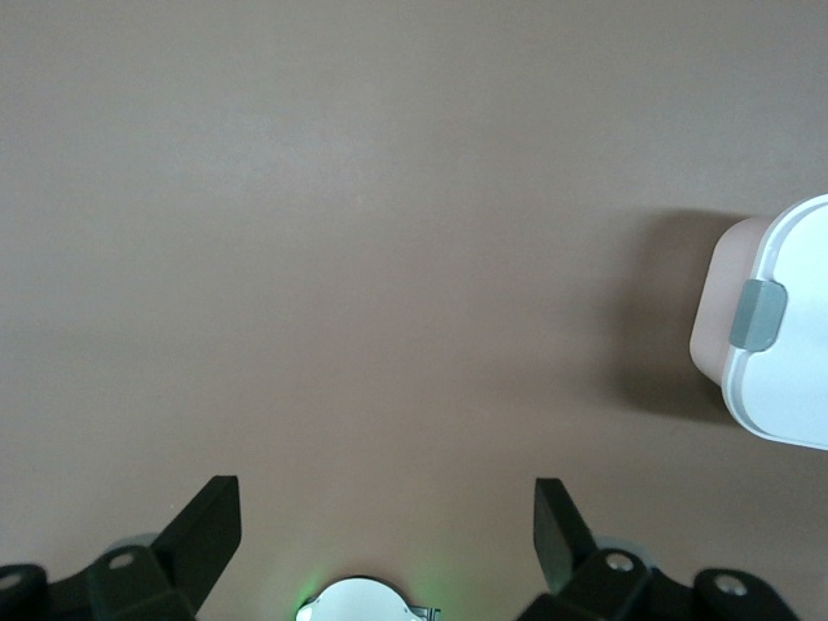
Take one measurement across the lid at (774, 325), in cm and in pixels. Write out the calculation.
Actual span ≈ 20.4 cm
Opposite edges: (774, 221), (774, 439)
Span in the image = 439 - 221 = 218 px
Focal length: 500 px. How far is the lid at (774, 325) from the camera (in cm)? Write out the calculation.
Distance from the camera = focal length × actual span / span in the image = 500 × 20.4 / 218 = 46.8 cm
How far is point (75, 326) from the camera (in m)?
0.654
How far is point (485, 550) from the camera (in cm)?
67.9
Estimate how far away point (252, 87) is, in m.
0.587
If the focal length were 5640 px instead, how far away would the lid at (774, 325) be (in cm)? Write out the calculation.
Distance from the camera = focal length × actual span / span in the image = 5640 × 20.4 / 218 = 527.8 cm
